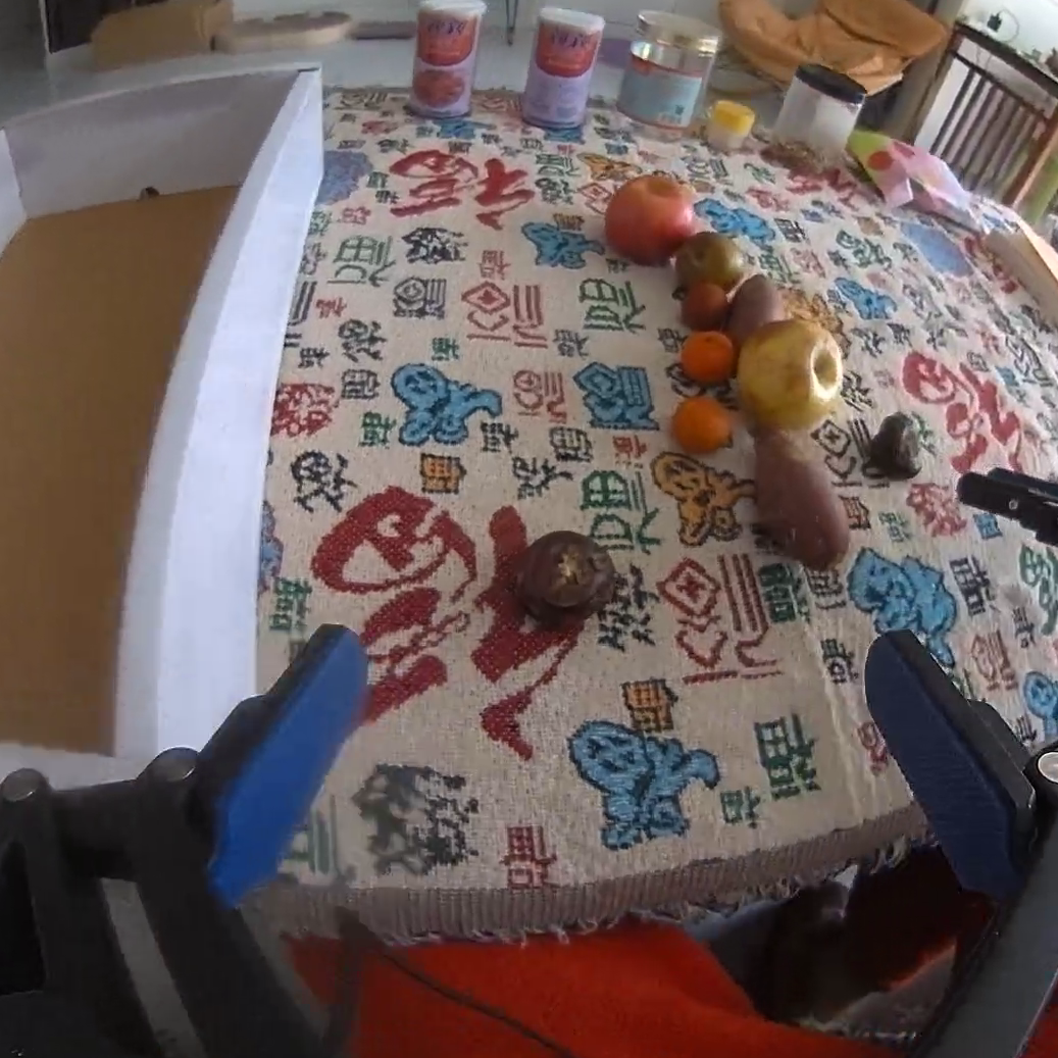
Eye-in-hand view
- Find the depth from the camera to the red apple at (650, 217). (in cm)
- 41.1 cm
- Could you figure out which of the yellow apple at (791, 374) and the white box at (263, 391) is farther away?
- the yellow apple
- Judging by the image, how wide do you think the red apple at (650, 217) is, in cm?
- 6.5 cm
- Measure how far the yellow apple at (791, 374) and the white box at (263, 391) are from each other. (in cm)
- 27.5 cm
